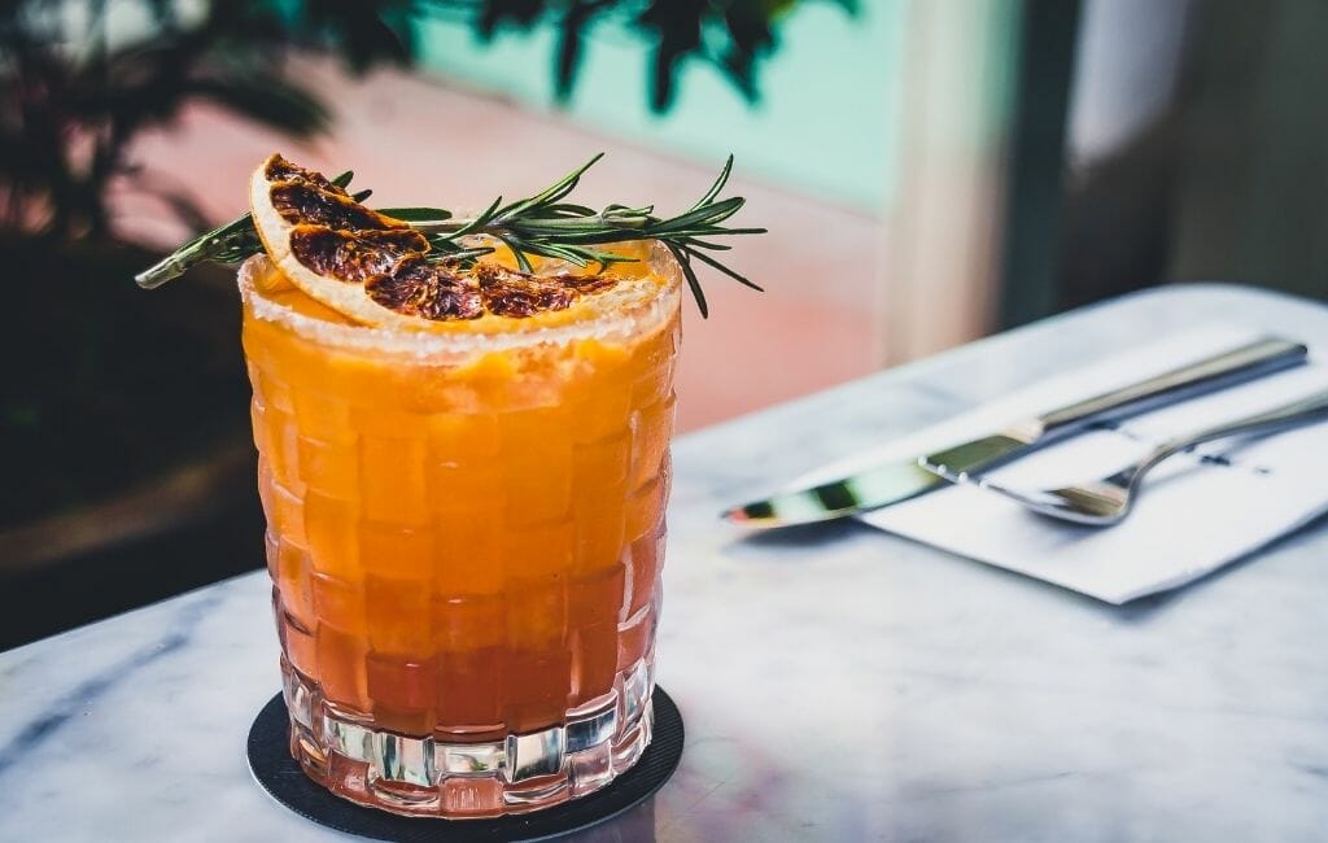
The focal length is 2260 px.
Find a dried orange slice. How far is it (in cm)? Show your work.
Position in the image: (391, 262)
Endpoints: (253, 217), (598, 310)
Span in pixels = √((598 − 253)² + (310 − 217)²) = 357 px
Real span ≈ 6.9 cm
Depth = focal length × real span ÷ span in pixels = 2260 × 6.9 ÷ 357 = 43.7 cm
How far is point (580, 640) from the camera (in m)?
0.450
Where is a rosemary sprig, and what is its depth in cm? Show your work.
Position in the image: (523, 232)
Endpoints: (142, 275), (763, 232)
Span in pixels = √((763 − 142)² + (275 − 232)²) = 622 px
Real span ≈ 12.8 cm
Depth = focal length × real span ÷ span in pixels = 2260 × 12.8 ÷ 622 = 46.5 cm
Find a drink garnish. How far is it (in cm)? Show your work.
Position in the image: (449, 245)
Endpoints: (152, 267), (763, 230)
Span in pixels = √((763 − 152)² + (267 − 230)²) = 612 px
Real span ≈ 12.0 cm
Depth = focal length × real span ÷ span in pixels = 2260 × 12.0 ÷ 612 = 44.3 cm
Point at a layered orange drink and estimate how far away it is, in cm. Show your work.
Position in the image: (457, 502)
Endpoints: (403, 226), (505, 809)
Span in pixels = √((505 − 403)² + (809 − 226)²) = 592 px
Real span ≈ 11.6 cm
Depth = focal length × real span ÷ span in pixels = 2260 × 11.6 ÷ 592 = 44.3 cm
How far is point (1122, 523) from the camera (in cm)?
56.2
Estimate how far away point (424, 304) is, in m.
0.430
